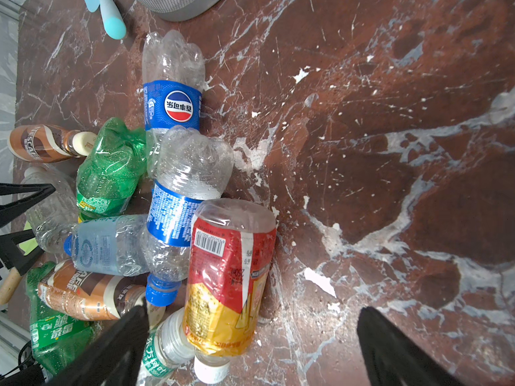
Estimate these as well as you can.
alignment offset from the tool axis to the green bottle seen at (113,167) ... 13.7 cm left / 0.2 cm up.
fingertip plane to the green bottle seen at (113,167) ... 15.3 cm.
